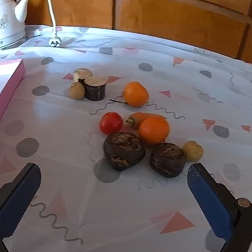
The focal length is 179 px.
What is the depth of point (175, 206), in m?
0.156
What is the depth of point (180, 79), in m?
0.345
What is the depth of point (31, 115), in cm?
24.2
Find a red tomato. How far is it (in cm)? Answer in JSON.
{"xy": [111, 123], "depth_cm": 21.9}
